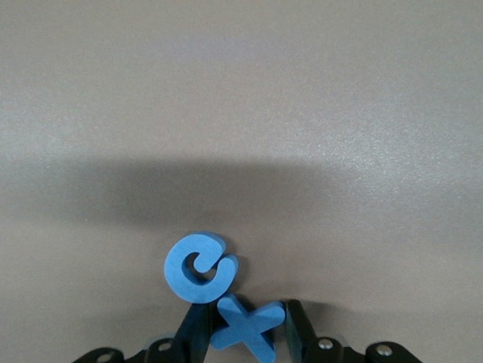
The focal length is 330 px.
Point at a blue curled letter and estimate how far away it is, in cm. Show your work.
Position in the image: (197, 292)
Edges: (175, 293), (224, 244)
Size in the image = sqrt((224 - 175)^2 + (293 - 244)^2) = 69 px
Real size ≈ 3.2 cm
Distance = focal length * real size / size in the image = 330 * 3.2 / 69 = 15.3 cm
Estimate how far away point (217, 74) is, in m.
0.148
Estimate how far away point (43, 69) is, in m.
0.150
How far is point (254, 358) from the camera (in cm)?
15.6
